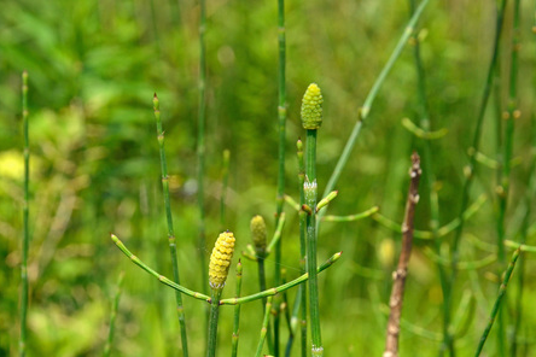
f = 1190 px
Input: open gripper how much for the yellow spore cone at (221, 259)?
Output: The true width of the yellow spore cone at (221, 259) is 0.6 centimeters.
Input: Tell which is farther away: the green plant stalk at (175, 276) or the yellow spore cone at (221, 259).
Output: Comparing the yellow spore cone at (221, 259) and the green plant stalk at (175, 276), the more distant object is the green plant stalk.
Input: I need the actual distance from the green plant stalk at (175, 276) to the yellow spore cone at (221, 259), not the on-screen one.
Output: The segment joining the green plant stalk at (175, 276) and the yellow spore cone at (221, 259) has a length of 7.8 centimeters.
